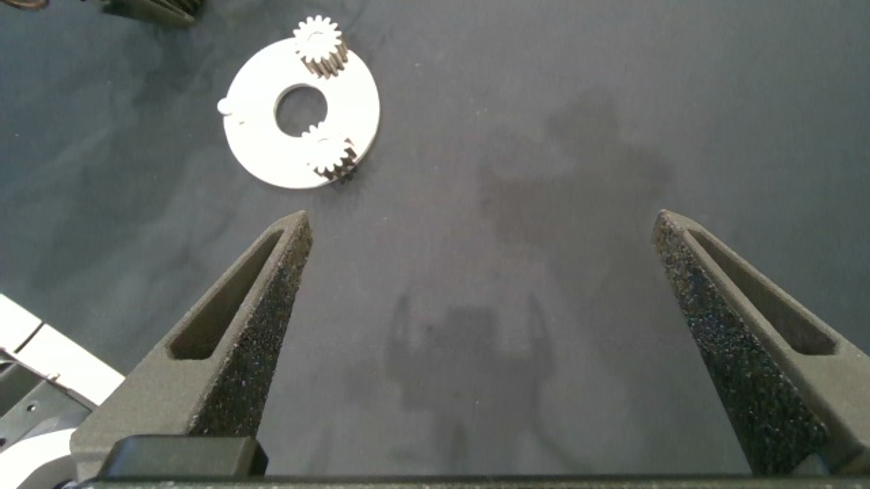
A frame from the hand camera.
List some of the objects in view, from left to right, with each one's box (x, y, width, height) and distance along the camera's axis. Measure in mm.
1. black plastic part: [71, 212, 240, 267], 73 mm
2. black plastic part: [98, 436, 170, 42], 60 mm
3. white ring plate: [218, 38, 161, 151], 381 mm
4. white plastic gear: [294, 15, 54, 62], 360 mm
5. white plastic gear: [300, 126, 56, 52], 370 mm
6. black plastic part: [654, 211, 216, 264], 71 mm

